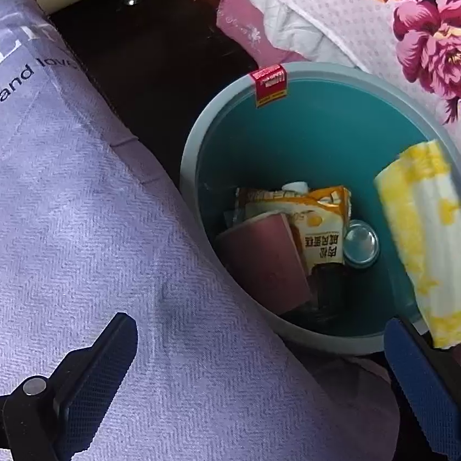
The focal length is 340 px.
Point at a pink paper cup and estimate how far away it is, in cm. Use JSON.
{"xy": [265, 262], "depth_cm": 29.7}
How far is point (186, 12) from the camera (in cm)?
91.8
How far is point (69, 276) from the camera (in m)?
0.136
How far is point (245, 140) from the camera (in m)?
0.299
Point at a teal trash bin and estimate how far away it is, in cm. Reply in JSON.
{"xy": [322, 130], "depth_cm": 32.6}
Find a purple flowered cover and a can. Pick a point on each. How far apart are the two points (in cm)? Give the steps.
Purple flowered cover: pixel (21, 212), depth ≈ 14.2 cm
Can: pixel (360, 245), depth ≈ 37.1 cm
Gap in the image plane ≈ 24.0 cm
Depth gap = 37.1 - 14.2 = 22.9 cm
Straight-line distance = √(gap in the image plane² + depth gap²) = √(24.0² + 22.9²) = 33.2 cm
